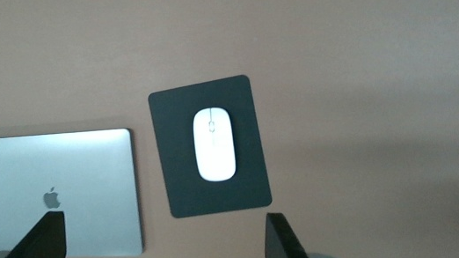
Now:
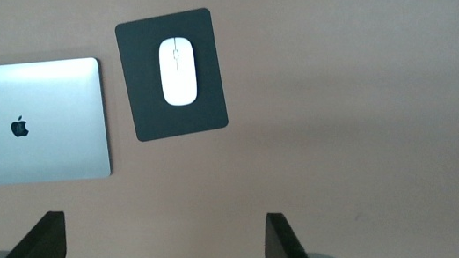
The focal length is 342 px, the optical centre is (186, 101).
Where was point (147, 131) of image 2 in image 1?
[181, 207]
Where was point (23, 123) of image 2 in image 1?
[55, 195]
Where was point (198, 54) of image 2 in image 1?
[236, 125]
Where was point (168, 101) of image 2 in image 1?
[203, 176]
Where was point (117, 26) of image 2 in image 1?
[150, 96]
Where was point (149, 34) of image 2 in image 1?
[183, 104]
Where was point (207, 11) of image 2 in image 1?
[246, 78]
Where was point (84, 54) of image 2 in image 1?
[117, 124]
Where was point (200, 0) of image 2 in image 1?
[238, 66]
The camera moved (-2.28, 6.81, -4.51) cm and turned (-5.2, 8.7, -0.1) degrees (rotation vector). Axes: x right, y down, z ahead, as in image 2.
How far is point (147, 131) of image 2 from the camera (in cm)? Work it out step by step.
Match in image 1: (181, 207)
Lens distortion: small
With the camera's turn undone = (181, 207) rotated by (5.2, -8.7, 0.1) degrees = (129, 175)
Shift in y = 175 - 131 = 44 px
Pixels from centre = 175 - 101 = 74 px
Depth = (focal length × move down - pixels from centre × move ahead) / shift = (342 × 6.81 - 74 × (-4.51)) / 44 = (2329.02 - (-333.74)) / 44 = 2662.76 / 44 = 60.5 cm
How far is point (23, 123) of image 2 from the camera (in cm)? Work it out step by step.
Match in image 1: (55, 195)
Lens distortion: small
With the camera's turn undone = (55, 195) rotated by (5.2, -8.7, 0.1) degrees = (-5, 168)
Shift in y = 168 - 123 = 45 px
Pixels from centre = 168 - 101 = 67 px
Depth = (focal length × move down - pixels from centre × move ahead) / shift = (342 × 6.81 - 67 × (-4.51)) / 45 = (2329.02 - (-302.17)) / 45 = 2631.19 / 45 = 58.5 cm
